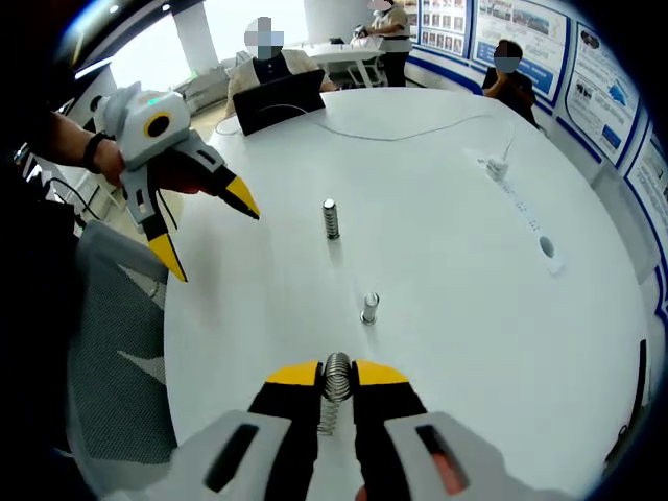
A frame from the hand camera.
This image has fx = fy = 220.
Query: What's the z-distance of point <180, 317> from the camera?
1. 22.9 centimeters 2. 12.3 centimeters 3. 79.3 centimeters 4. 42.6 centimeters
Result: 1
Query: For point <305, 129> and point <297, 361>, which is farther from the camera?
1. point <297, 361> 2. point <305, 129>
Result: 2
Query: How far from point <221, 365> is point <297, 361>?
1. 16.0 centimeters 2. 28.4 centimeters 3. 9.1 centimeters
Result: 3
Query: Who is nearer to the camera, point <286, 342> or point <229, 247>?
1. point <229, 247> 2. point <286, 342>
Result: 2
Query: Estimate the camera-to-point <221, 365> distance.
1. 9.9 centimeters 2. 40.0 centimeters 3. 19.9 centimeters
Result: 3
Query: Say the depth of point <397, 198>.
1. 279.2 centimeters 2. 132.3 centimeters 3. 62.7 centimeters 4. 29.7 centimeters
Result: 4
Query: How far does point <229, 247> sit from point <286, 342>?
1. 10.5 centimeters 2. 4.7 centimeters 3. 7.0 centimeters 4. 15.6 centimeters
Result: 4
